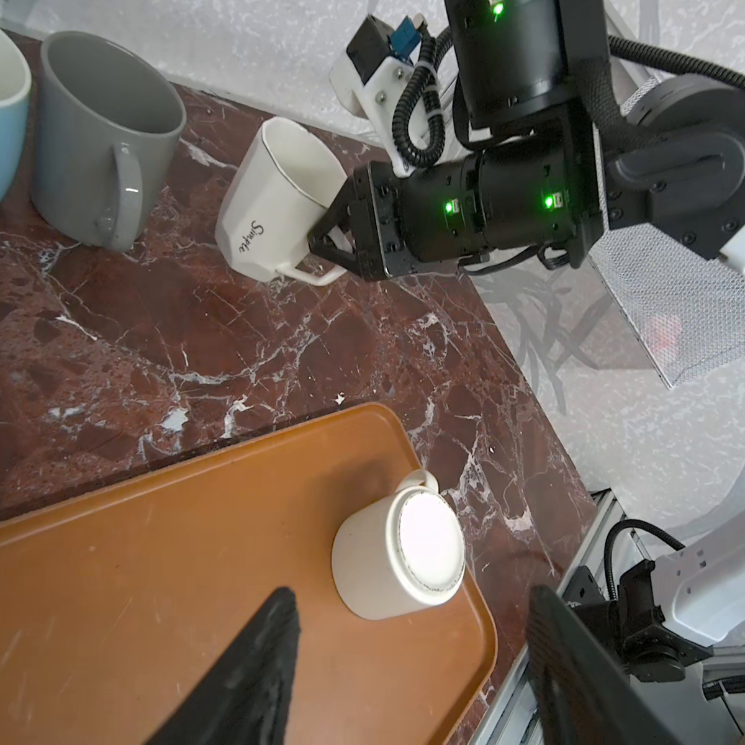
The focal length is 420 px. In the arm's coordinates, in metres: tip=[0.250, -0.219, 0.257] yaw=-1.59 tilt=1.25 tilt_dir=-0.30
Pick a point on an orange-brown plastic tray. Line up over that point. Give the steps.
Orange-brown plastic tray: at (49, 629)
Going straight down, the gripper lands at: (139, 690)
Error right in the image: about -0.053 m
Error up in the image: about 0.023 m
Image right, in the arm's axes = (cos(yaw), sin(yaw)) = (cos(-1.59), sin(-1.59)) = (-0.019, -1.000)
Image up, in the arm's axes = (-sin(yaw), cos(yaw)) = (1.000, -0.019)
Move = error right * image right + error up * image up = -0.053 * (-0.019, -1.000) + 0.023 * (1.000, -0.019) = (0.024, 0.053) m
New position = tip + move = (0.250, -0.219) + (0.024, 0.053) = (0.274, -0.166) m
Distance to move = sqrt(0.024^2 + 0.053^2) = 0.058 m
Lined up before the move (within 0.02 m)? 0.058 >= 0.02, so no
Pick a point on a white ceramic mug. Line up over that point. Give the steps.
White ceramic mug: at (251, 221)
Going straight down, the gripper lands at: (139, 690)
Error right in the image: about -0.044 m (as if seen from straight overhead; perspective puts the point's pixel right of the landing spot)
Error up in the image: about 0.272 m
Image right, in the arm's axes = (cos(yaw), sin(yaw)) = (cos(-1.59), sin(-1.59)) = (-0.019, -1.000)
Image up, in the arm's axes = (-sin(yaw), cos(yaw)) = (1.000, -0.019)
Move = error right * image right + error up * image up = -0.044 * (-0.019, -1.000) + 0.272 * (1.000, -0.019) = (0.273, 0.039) m
New position = tip + move = (0.250, -0.219) + (0.273, 0.039) = (0.523, -0.180) m
Distance to move = sqrt(0.273^2 + 0.039^2) = 0.276 m
Lined up before the move (within 0.02 m)? 0.276 >= 0.02, so no
